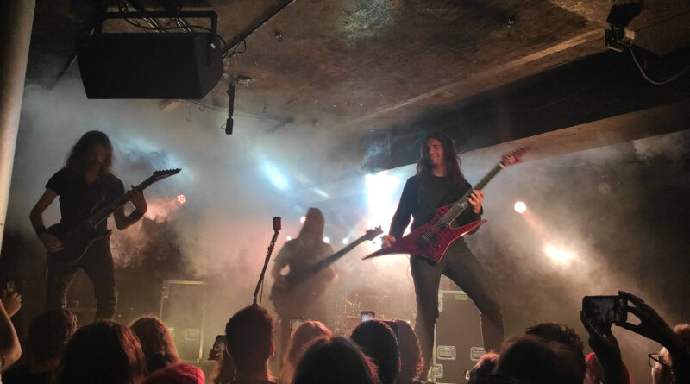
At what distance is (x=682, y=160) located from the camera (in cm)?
696

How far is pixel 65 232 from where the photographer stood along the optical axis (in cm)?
489

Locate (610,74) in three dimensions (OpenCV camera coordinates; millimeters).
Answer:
(3359, -1486, 5996)

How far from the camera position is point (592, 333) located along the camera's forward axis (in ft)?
7.07

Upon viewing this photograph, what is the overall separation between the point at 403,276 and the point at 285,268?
414cm

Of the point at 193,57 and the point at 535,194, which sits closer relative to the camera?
the point at 193,57

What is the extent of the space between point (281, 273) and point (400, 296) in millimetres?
4255

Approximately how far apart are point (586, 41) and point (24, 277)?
359 inches

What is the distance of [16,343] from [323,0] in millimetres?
4010

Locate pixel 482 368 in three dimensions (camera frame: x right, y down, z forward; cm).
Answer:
(73, 93, 250)

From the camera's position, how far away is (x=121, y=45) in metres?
4.34

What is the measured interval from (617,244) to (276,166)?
7.13 metres

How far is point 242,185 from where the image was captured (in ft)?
37.5

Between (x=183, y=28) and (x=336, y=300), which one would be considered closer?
(x=183, y=28)

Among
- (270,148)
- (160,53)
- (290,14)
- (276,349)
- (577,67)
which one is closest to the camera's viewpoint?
(160,53)

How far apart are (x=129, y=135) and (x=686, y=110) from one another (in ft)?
30.0

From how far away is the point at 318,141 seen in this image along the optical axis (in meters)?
10.2

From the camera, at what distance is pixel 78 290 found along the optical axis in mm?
8266

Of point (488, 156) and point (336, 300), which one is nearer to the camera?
point (488, 156)

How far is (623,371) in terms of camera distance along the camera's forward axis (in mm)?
2088

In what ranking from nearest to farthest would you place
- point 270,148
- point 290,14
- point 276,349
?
point 290,14, point 276,349, point 270,148

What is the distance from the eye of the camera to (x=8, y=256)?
25.4 feet

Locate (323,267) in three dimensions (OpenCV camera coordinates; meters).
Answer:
(-0.33, 1.17, 7.30)
